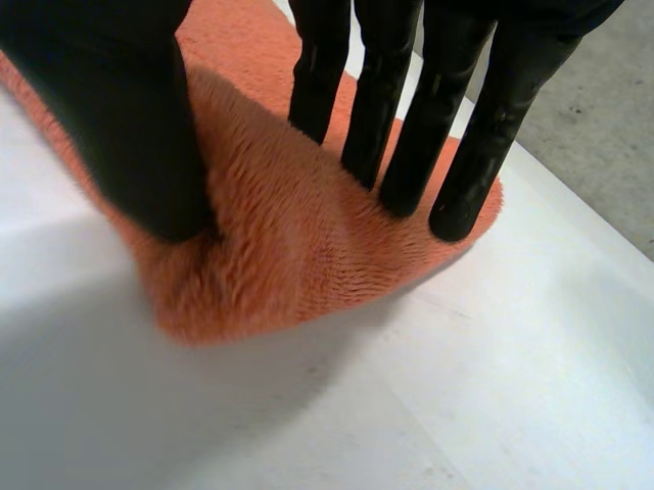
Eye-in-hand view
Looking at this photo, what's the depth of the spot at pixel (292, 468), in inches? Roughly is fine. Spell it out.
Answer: Four inches.
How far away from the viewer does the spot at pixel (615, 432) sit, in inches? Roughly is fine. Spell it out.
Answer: Eight inches.
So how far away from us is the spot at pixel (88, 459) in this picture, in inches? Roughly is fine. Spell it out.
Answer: Three inches.
